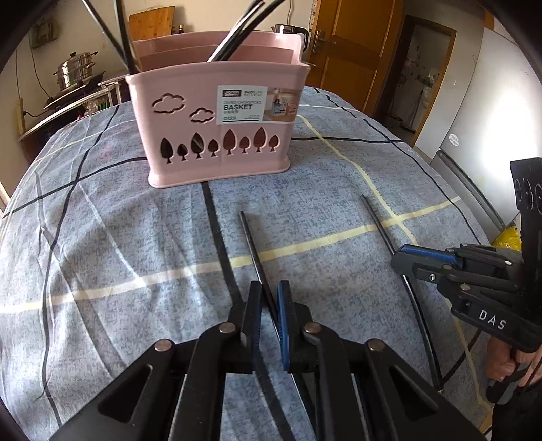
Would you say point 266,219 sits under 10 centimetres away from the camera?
no
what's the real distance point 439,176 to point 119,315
46.4 centimetres
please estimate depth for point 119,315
10.1 centimetres
